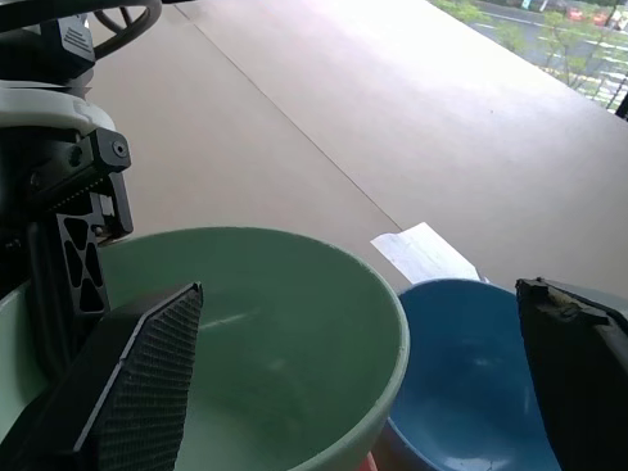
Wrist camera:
Locate a small white slip and estimate the distance from the camera (millimetres). Answer "N/A" if you can't see it. (428, 252), 410 mm
I need to know: is the spot at (112, 389) nearer the camera than the spot at (528, 353) is? yes
Give a pixel on a green bowl, and its distance along the optical axis in millimetres. Answer "N/A" if you can't see it. (256, 359), 206 mm
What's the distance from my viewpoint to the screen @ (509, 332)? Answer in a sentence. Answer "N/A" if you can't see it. N/A
